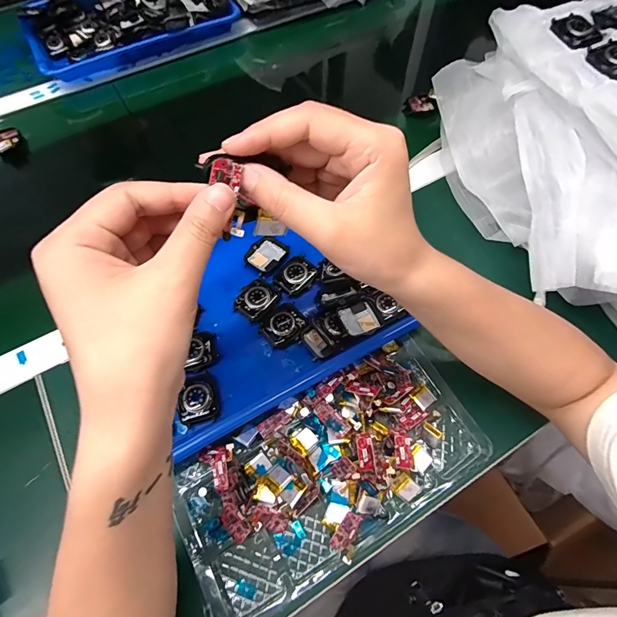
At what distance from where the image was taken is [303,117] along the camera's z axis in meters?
0.17

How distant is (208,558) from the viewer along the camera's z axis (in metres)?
0.30

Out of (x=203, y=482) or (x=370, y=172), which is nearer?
(x=370, y=172)

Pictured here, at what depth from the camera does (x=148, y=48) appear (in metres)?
0.60

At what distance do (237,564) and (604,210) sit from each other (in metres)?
0.43

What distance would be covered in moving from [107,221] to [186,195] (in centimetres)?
3.8

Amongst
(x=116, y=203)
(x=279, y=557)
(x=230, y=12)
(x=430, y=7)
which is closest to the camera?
(x=116, y=203)

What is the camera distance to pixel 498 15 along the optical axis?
39.9 centimetres

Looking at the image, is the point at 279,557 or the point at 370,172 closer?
the point at 370,172

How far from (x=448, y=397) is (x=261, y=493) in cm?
18.7

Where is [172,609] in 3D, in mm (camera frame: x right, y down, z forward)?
(-86, 190, 241)

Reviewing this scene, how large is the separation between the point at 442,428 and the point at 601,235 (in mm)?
223

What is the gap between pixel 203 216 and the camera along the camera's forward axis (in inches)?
6.78

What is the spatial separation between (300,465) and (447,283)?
20.7 centimetres

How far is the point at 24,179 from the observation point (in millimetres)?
1347

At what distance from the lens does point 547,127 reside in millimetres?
371

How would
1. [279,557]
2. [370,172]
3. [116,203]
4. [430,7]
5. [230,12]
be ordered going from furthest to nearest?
1. [430,7]
2. [230,12]
3. [279,557]
4. [370,172]
5. [116,203]

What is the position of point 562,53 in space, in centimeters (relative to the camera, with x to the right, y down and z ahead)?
(23.7, -23.9, 35.2)

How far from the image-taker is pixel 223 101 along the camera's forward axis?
57.52 inches

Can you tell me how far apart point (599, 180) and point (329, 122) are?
0.30 m

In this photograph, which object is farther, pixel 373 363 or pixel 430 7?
pixel 430 7

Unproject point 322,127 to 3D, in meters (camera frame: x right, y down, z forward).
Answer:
(0.007, -0.084, 0.176)

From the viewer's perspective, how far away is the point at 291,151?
197mm
